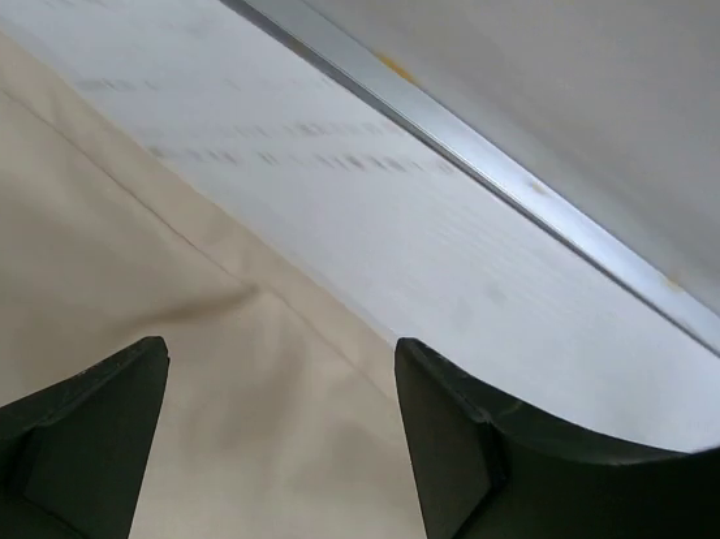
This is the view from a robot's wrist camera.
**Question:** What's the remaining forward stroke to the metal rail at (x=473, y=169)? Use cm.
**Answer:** 15.3 centimetres.

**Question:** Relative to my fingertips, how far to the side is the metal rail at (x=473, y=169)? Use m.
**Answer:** Best guess: 0.100 metres right.

